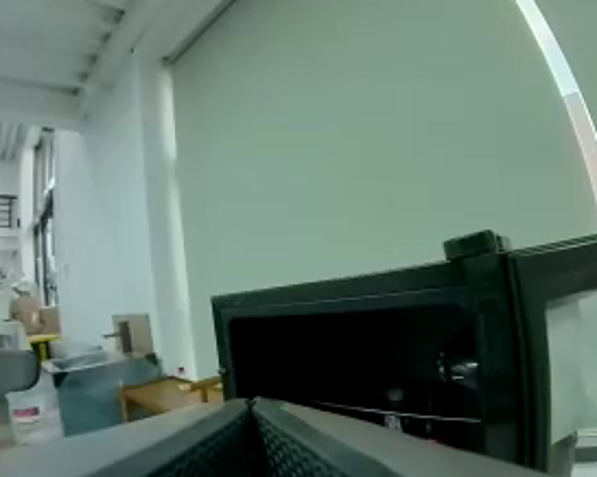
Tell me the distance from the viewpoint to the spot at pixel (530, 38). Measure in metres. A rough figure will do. 0.8 metres
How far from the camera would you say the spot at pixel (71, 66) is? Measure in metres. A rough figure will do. 2.1 metres
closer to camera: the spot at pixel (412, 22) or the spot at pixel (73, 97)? the spot at pixel (412, 22)
